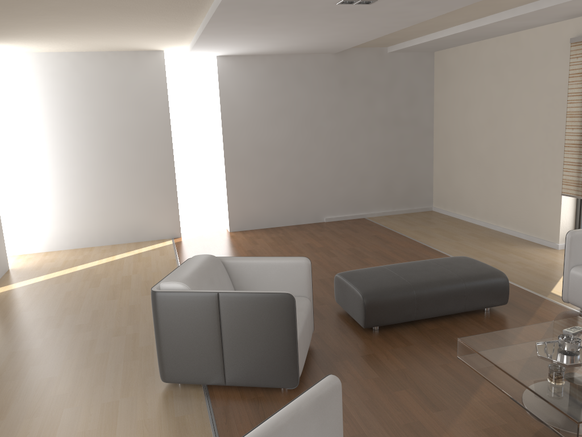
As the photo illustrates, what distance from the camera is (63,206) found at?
681cm

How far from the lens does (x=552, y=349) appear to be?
9.32ft

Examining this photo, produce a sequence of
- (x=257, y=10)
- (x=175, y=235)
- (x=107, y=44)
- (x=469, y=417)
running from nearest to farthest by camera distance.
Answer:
(x=469, y=417) < (x=257, y=10) < (x=107, y=44) < (x=175, y=235)

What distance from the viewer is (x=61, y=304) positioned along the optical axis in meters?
4.82

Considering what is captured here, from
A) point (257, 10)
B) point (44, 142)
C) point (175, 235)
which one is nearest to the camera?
point (257, 10)

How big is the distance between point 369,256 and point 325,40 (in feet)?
8.58

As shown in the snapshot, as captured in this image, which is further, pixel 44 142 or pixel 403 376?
pixel 44 142

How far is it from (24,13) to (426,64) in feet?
18.8

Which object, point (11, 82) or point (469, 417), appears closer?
point (469, 417)

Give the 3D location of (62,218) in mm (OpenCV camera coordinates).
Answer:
(-3100, 4, 6829)

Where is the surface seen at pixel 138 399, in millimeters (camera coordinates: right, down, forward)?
(-938, 1112, 3097)

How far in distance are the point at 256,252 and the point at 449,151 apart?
351 cm

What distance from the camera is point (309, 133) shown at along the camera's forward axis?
7548 millimetres

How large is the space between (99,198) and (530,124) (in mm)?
5632

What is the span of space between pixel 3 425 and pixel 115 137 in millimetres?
4595

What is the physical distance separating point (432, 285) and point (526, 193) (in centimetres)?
305

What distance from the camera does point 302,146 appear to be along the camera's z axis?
7555 mm

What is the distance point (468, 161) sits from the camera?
730 centimetres

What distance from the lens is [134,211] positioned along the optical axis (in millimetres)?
7068

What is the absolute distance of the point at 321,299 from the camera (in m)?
4.62

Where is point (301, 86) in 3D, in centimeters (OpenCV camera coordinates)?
(15, -194, 739)

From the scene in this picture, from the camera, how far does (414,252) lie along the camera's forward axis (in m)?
5.97

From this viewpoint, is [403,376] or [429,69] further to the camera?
[429,69]
